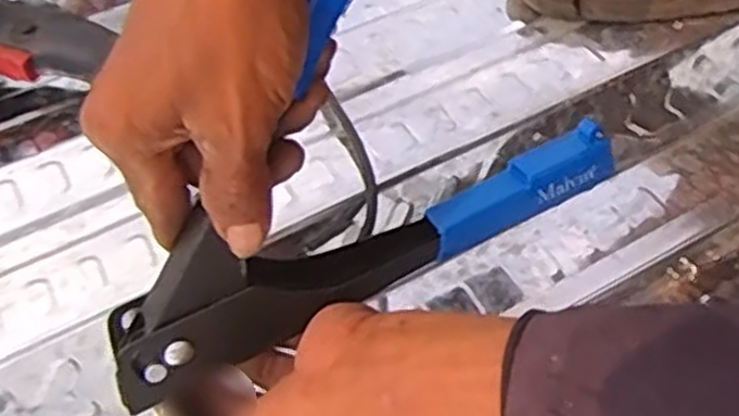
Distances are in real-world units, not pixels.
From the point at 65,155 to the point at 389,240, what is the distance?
21.2 cm

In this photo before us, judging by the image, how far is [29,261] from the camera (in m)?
0.441

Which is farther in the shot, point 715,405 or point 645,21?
point 645,21

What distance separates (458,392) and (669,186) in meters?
0.279

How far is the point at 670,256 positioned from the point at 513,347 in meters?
0.225

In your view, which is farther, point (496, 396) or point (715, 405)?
point (496, 396)

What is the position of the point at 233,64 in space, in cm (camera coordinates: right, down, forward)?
(-4.3, -4.5, 25.9)

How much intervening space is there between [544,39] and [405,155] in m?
0.135

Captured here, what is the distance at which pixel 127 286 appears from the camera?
1.380ft

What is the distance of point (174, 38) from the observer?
10.17 inches

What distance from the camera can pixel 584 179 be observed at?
38.8cm

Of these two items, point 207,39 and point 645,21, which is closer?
point 207,39

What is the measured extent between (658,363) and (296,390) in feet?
0.424

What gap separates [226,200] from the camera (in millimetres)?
293

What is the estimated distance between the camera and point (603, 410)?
0.244 meters

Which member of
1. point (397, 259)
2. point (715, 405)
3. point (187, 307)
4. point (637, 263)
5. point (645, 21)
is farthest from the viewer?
point (645, 21)

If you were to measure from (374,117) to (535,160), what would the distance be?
0.129 m

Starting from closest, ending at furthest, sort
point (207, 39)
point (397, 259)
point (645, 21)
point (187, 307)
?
point (207, 39) < point (187, 307) < point (397, 259) < point (645, 21)

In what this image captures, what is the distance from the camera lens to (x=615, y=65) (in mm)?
498

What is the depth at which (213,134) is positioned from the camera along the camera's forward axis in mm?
268

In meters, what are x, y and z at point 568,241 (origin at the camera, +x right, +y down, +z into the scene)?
(0.117, 0.019, 0.481)

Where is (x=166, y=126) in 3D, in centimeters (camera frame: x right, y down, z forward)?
(-6.7, -2.7, 27.2)

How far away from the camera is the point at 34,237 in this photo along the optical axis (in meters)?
0.448
